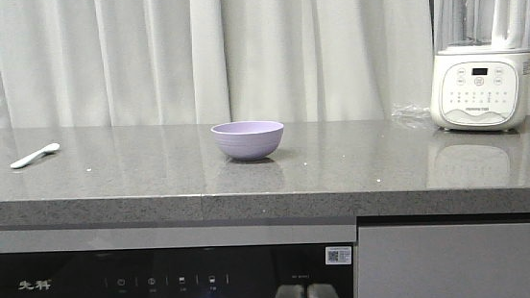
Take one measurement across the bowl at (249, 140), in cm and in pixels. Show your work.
Physical size ≈ 11.6 cm
Opposite edges: (215, 140), (279, 140)
Size in the image = 279 - 215 = 64 px
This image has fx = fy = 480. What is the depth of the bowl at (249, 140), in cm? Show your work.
Depth = focal length × physical size / size in the image = 480 × 11.6 / 64 = 87.0 cm
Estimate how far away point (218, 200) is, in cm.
67.9
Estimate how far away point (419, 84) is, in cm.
125.6
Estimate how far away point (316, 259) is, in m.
0.738
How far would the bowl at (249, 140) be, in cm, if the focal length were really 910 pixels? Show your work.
Depth = focal length × physical size / size in the image = 910 × 11.6 / 64 = 164.9 cm
